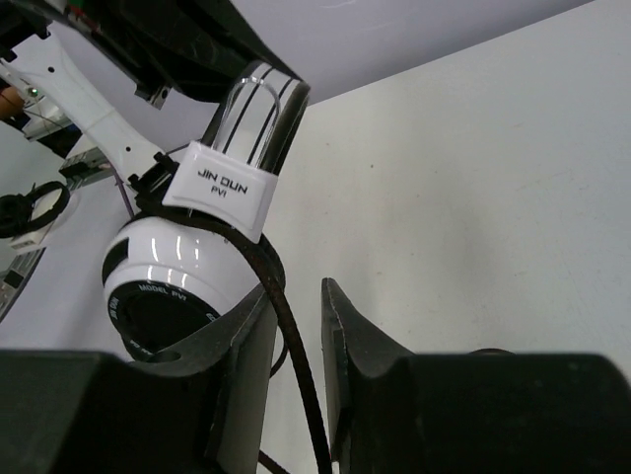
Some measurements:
> distance camera the white ear cup at (164, 286)
Tell me briefly.
Around 0.175 metres.
> Given the surface at (379, 95) and the surface at (125, 290), return the one farther from the camera. Tell me briefly.
That's the surface at (379, 95).
> Does the surface at (10, 239) or the surface at (447, 145) sit farther from the camera? Tell me briefly.
Probably the surface at (10, 239).
> Give the 3D distance separating the white ear cup at (164, 286) and the surface at (205, 387). Tell me briefly.
Just about 0.130 metres.
> What's the length of the vector from the surface at (456, 39) to the surface at (379, 95)? Tell me briefly.
Just about 0.181 metres.
> i need the depth for the surface at (538, 222)
Tell me briefly.
Somewhere near 0.418 metres.
> how far away is the surface at (456, 39) from the camera in this shot
Tell me briefly.
It's roughly 0.712 metres from the lens.
